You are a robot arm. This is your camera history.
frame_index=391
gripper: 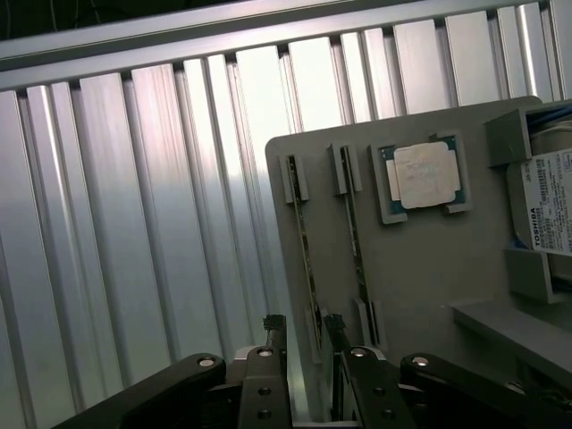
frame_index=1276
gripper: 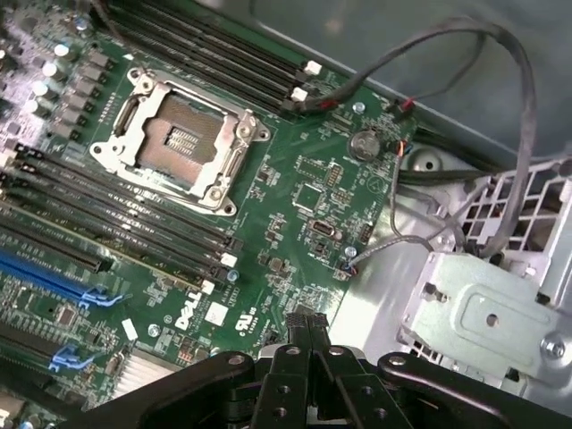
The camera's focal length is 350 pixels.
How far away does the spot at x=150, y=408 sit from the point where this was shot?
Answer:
About 3.1 inches
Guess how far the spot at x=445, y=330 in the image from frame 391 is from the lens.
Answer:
About 10.1 inches
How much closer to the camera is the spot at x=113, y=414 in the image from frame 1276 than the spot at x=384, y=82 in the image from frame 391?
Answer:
7.3 inches
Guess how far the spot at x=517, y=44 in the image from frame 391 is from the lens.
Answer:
About 10.3 inches
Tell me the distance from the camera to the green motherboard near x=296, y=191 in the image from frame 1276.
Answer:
About 9.5 inches
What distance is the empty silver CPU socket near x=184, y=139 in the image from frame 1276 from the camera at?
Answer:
About 9.2 inches
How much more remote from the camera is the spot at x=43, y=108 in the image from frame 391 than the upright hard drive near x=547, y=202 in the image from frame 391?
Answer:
About 2.0 inches
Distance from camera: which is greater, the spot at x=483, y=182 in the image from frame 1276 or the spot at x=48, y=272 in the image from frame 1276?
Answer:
The spot at x=483, y=182 in the image from frame 1276
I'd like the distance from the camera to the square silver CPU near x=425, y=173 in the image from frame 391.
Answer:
About 9.5 inches
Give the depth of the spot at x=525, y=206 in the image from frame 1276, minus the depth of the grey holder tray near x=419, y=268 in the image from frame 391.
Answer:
-1.9 inches
